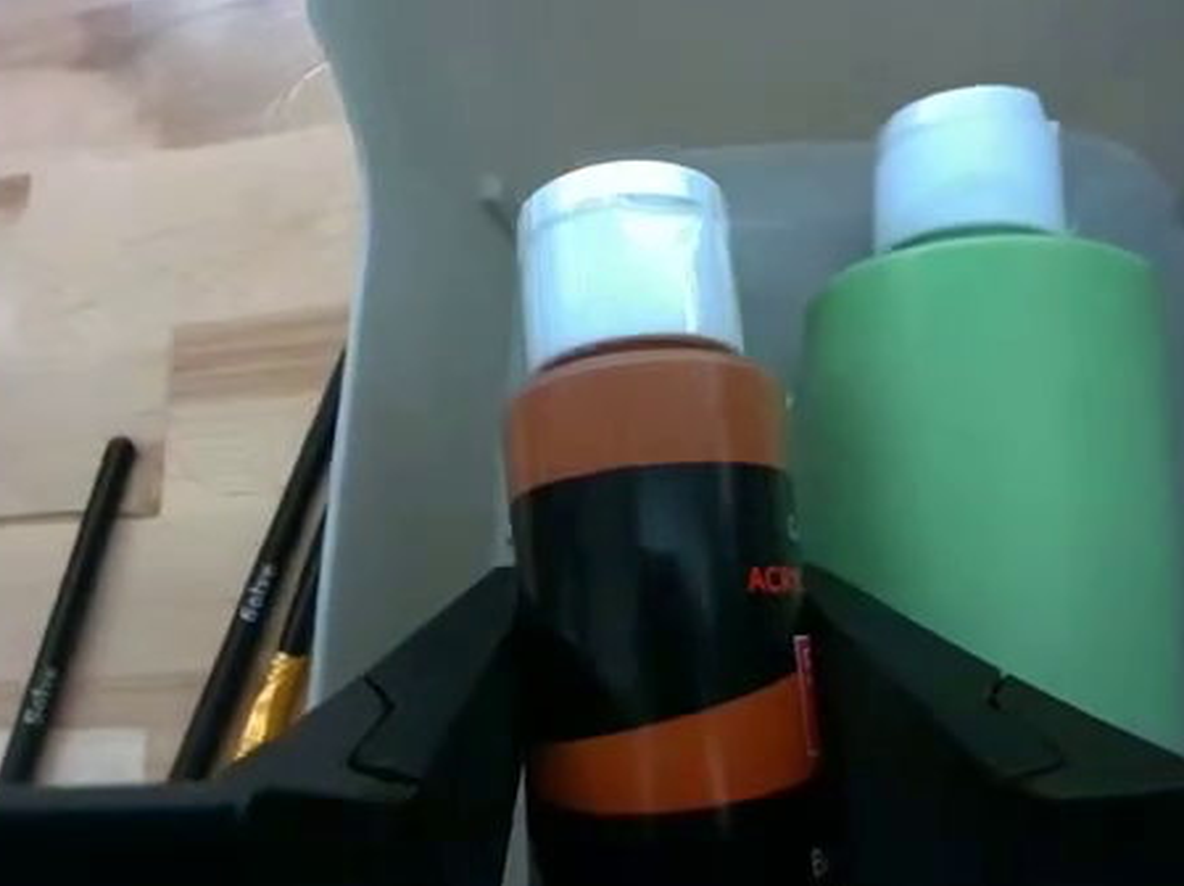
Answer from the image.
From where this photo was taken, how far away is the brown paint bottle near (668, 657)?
8.4 cm.
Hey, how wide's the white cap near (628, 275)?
2.5 cm.
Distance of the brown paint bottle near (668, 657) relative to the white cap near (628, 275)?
4.1 cm.
